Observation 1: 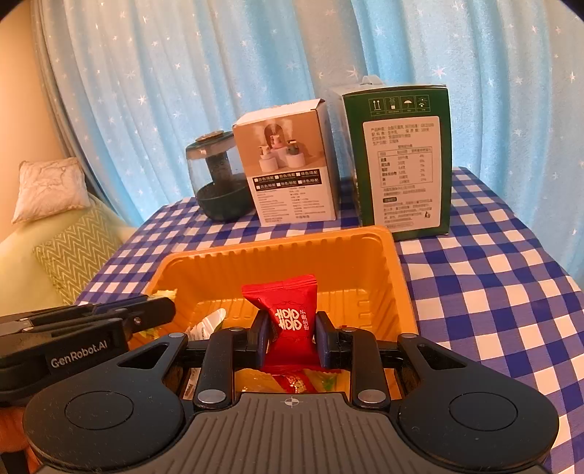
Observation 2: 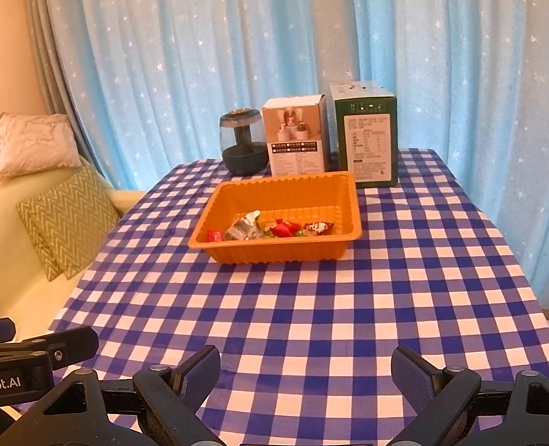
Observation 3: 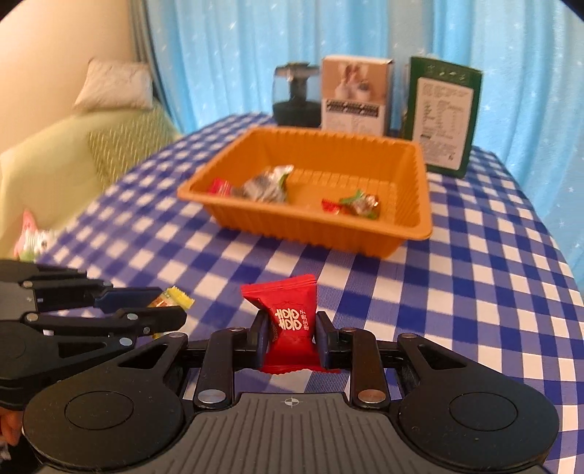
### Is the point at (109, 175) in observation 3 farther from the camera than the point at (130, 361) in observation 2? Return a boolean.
true

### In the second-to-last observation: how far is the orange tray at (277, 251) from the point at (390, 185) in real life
33.6 cm

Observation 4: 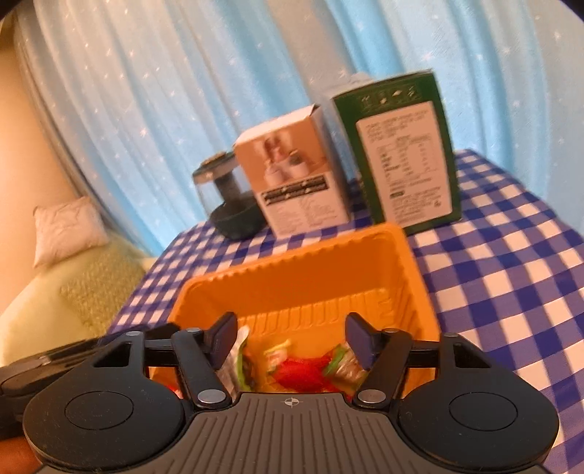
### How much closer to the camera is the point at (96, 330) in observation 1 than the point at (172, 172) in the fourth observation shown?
81.0 cm

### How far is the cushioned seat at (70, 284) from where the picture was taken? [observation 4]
93.1 cm

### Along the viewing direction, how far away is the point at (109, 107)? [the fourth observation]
82.6 cm

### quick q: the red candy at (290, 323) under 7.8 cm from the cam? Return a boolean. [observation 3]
false

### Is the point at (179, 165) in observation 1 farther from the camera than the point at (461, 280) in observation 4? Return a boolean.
true

